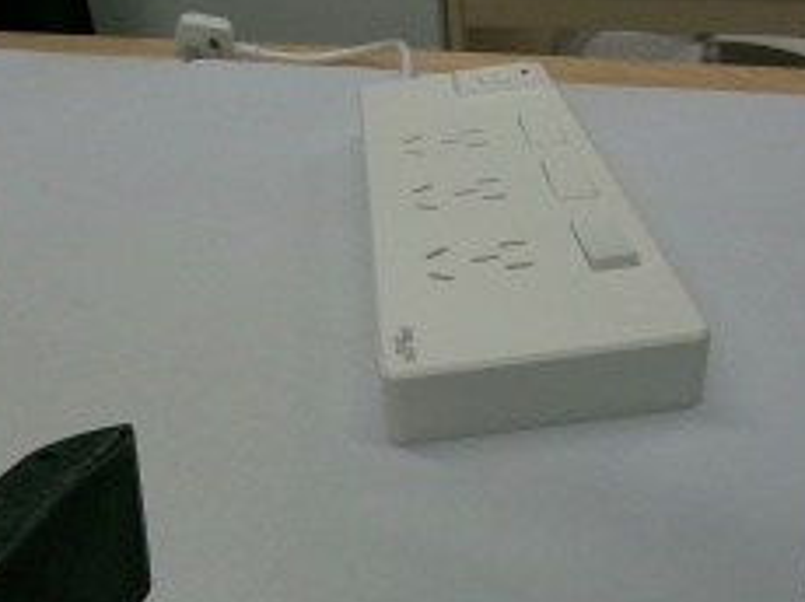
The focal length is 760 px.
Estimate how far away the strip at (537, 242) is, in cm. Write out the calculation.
Actual size ≈ 8.2 cm
Endpoints: (376, 264), (644, 229)
Size in pixels = √((644 − 376)² + (264 − 229)²) = 270 px
Distance = focal length × actual size ÷ size in pixels = 760 × 8.2 ÷ 270 = 23.1 cm
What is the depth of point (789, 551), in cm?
17.0
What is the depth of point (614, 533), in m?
0.178
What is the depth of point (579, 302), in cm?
20.9
